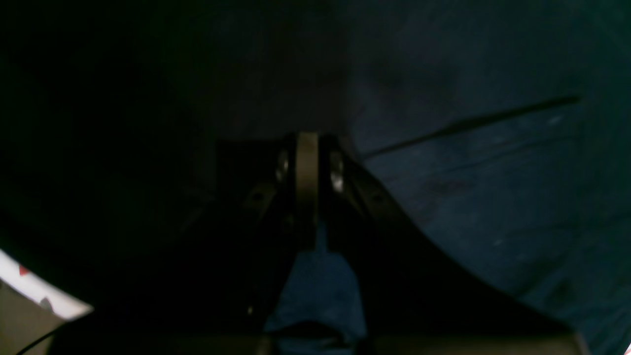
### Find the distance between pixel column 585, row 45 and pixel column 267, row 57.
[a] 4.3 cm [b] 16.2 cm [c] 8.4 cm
[b] 16.2 cm

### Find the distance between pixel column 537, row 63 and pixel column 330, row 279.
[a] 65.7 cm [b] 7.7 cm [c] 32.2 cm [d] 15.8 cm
[d] 15.8 cm

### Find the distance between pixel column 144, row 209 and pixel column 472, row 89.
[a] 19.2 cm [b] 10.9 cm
[a] 19.2 cm

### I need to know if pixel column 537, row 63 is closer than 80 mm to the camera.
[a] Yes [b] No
[b] No

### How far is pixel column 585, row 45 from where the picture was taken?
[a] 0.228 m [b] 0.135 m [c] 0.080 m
[b] 0.135 m

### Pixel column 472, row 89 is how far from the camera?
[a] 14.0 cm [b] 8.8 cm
[a] 14.0 cm

